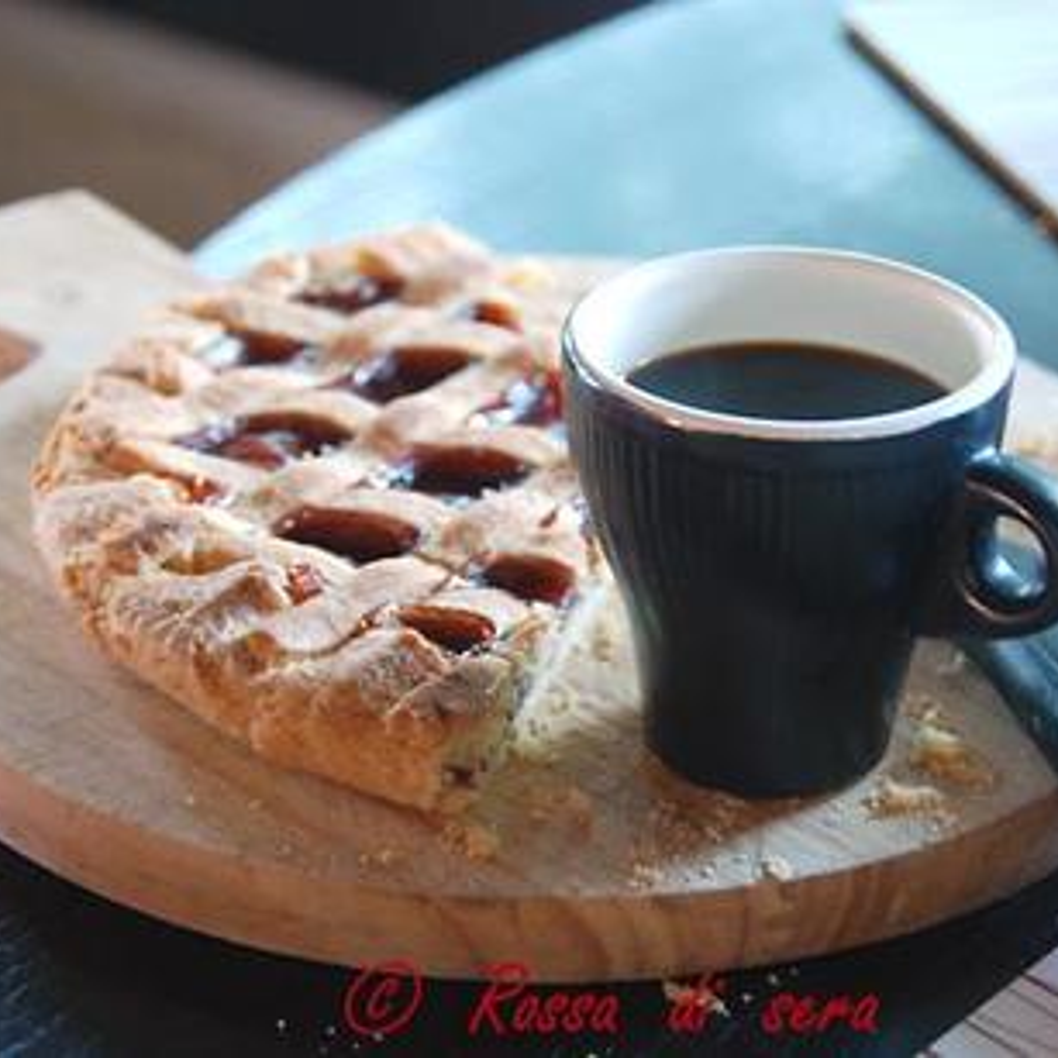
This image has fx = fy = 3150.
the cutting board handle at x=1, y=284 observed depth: 69.6 centimetres
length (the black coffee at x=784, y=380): 5.3 centimetres
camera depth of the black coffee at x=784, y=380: 52.8 centimetres
